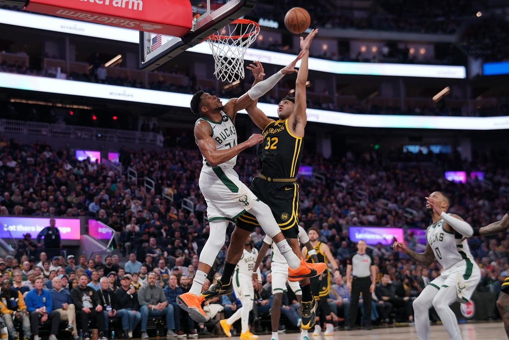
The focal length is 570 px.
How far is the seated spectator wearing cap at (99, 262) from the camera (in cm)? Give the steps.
Edges: (96, 254), (99, 266)
Physical size ≈ 32.9 cm
Size in the image = √((99 - 96)² + (266 - 254)²) = 12 px
Distance = focal length · physical size / size in the image = 570 · 32.9 / 12 = 1562.8 cm
